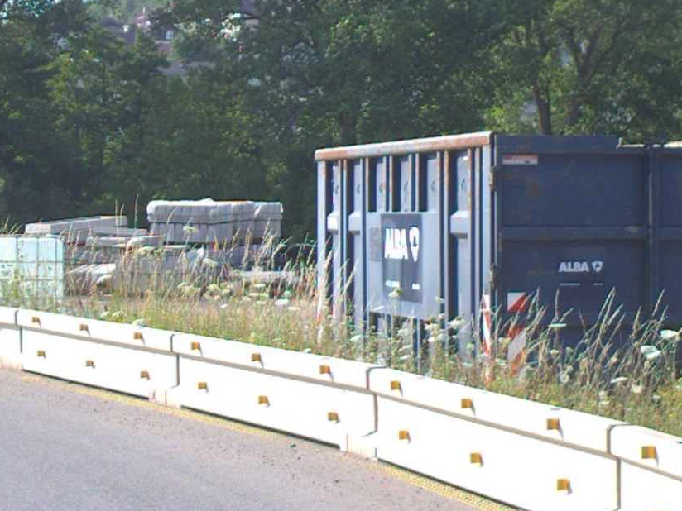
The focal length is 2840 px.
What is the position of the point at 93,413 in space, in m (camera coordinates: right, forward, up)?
(-1.68, 19.32, -1.07)

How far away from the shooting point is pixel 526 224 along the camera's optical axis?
854 inches

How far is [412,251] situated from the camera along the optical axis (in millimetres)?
25053

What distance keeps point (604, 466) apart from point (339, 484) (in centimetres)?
240

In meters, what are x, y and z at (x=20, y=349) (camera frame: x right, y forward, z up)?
(-2.74, 24.11, -0.79)

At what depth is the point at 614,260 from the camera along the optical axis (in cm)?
2184

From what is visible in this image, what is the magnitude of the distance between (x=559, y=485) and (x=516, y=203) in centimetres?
848

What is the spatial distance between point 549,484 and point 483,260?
9510mm

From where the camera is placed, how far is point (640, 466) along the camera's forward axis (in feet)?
39.9

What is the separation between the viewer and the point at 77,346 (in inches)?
899

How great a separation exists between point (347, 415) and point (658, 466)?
16.2ft

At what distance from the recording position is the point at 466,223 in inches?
914

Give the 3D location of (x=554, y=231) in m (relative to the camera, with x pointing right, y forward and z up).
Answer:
(1.62, 21.72, 0.18)

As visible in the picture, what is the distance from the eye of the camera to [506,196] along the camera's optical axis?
2204cm

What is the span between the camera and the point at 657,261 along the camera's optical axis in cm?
2193

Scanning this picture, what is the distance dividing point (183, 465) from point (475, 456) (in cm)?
191

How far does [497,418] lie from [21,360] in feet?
34.2

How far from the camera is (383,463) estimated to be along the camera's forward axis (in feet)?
52.4
